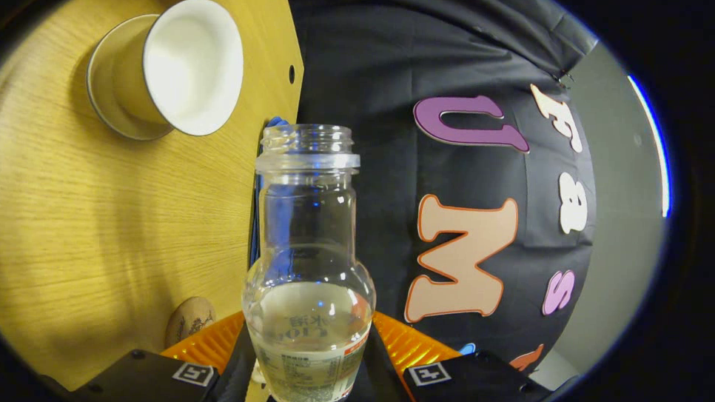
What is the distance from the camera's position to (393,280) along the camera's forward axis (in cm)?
53.8

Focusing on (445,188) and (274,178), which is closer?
(274,178)

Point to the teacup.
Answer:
(186,67)

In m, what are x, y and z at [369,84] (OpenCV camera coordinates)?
(0.050, -0.382, 0.606)

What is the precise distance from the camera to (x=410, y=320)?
52.3 cm

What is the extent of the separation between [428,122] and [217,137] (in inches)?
21.30

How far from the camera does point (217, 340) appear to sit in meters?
0.080

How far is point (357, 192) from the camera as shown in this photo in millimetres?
571

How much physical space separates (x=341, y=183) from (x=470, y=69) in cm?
85.1

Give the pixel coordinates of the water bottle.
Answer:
(309,289)

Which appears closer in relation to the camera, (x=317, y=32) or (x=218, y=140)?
(x=218, y=140)

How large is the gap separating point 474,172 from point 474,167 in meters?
0.014

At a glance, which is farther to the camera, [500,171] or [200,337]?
[500,171]

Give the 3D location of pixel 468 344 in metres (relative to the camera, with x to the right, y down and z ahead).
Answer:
(0.357, 0.464, 0.514)

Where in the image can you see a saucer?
[101, 93]

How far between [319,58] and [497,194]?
0.697 metres

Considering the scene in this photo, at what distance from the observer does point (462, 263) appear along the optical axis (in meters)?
0.545

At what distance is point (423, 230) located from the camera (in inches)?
21.80

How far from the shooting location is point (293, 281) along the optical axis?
0.084 metres

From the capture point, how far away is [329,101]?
1.975 ft
